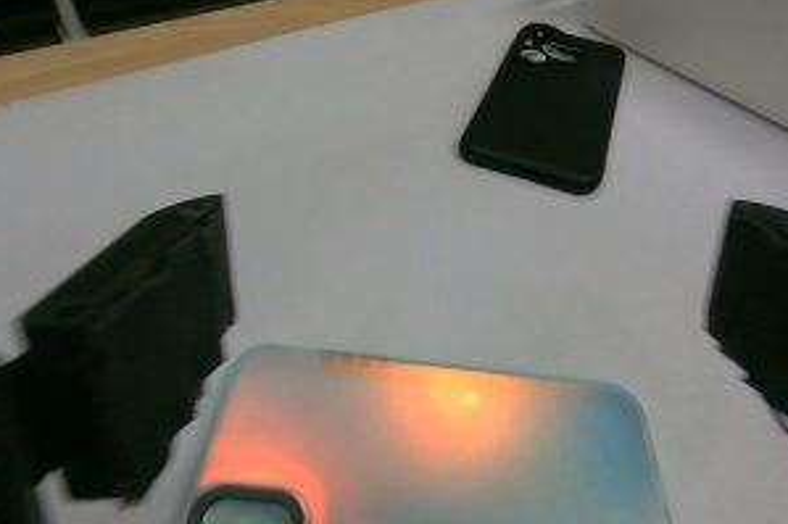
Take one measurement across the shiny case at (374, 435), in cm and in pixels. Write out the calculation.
Actual size ≈ 14.8 cm
Opposite edges: (209, 435), (647, 435)
Size in the image = 647 − 209 = 438 px
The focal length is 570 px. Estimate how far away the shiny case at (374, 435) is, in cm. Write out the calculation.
Depth = focal length × actual size / size in the image = 570 × 14.8 / 438 = 19.3 cm
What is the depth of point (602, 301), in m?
0.24
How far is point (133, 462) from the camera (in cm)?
6.9
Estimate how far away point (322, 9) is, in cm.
46.4
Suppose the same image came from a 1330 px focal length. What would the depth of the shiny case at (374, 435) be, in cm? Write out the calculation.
Depth = focal length × actual size / size in the image = 1330 × 14.8 / 438 = 44.9 cm
